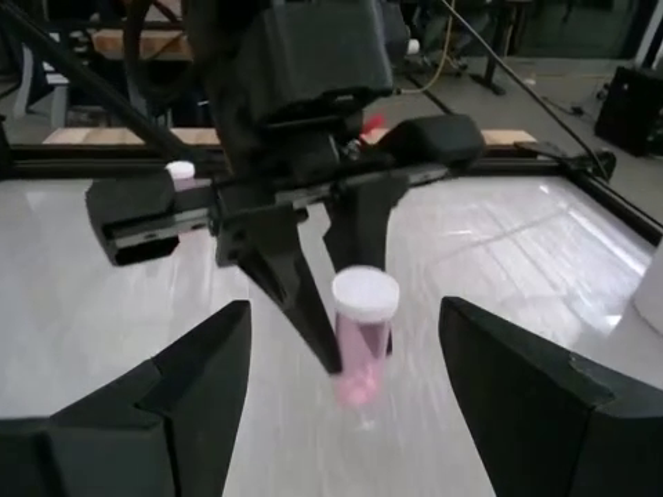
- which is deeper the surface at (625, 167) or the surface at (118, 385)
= surface at (625, 167)
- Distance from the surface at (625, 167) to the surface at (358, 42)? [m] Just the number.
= 3.149
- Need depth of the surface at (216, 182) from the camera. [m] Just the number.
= 0.187
